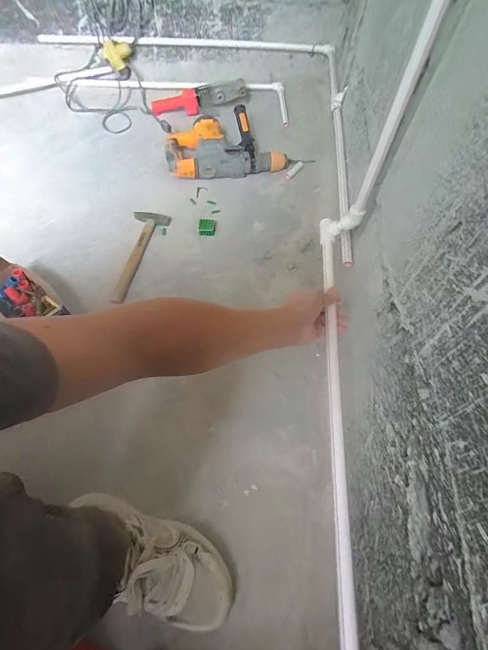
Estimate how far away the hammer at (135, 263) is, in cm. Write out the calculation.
Edges: (145, 212), (120, 303)
Real size parallel to the image plane ≈ 25.0 cm
Apparent size = √((145 - 120)² + (303 - 212)²) = 94 px
Focal length ≈ 320 px
Distance = focal length · real size / apparent size = 320 · 25.0 / 94 = 85.1 cm
